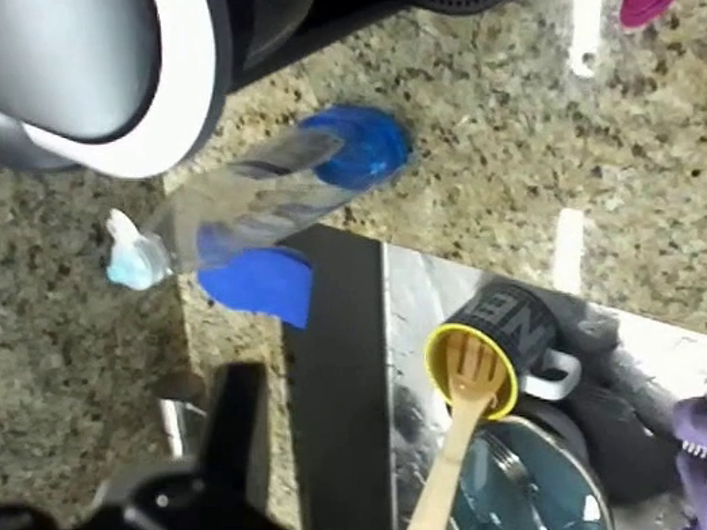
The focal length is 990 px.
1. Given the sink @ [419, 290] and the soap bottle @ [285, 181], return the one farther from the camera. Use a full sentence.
Comparing how far the sink @ [419, 290] and the soap bottle @ [285, 181] are from the camera, the farther is the sink.
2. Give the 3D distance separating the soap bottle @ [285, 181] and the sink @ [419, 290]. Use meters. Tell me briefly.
Straight-line distance, the soap bottle @ [285, 181] to the sink @ [419, 290]: 0.345m.
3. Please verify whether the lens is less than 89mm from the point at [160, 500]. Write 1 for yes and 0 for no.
0
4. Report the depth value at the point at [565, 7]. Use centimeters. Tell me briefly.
The camera is separated from the point at [565, 7] by 59.6cm.
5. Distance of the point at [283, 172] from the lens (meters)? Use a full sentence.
The range from the camera to the point at [283, 172] is 0.647m.
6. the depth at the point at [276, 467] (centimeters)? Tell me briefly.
From the lens, the point at [276, 467] is about 97.1cm away.
